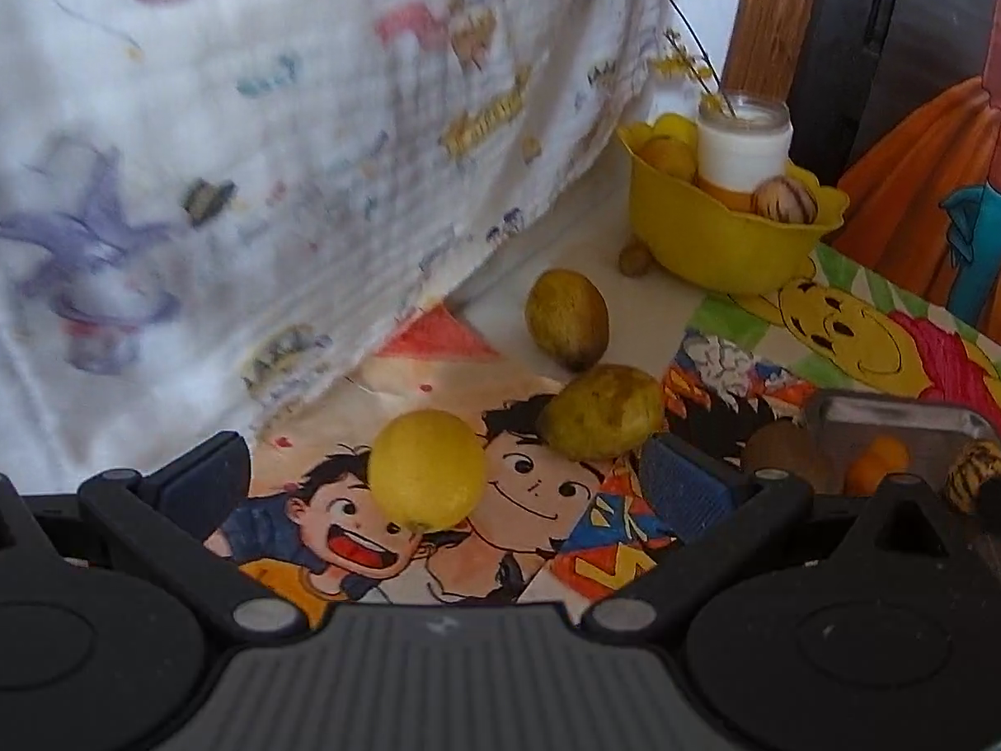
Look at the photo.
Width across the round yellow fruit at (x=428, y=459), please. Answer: 5.3 centimetres.
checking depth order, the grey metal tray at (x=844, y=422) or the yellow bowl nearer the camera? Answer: The grey metal tray.
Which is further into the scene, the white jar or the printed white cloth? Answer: The white jar.
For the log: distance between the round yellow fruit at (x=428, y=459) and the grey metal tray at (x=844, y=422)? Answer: 32.0 centimetres.
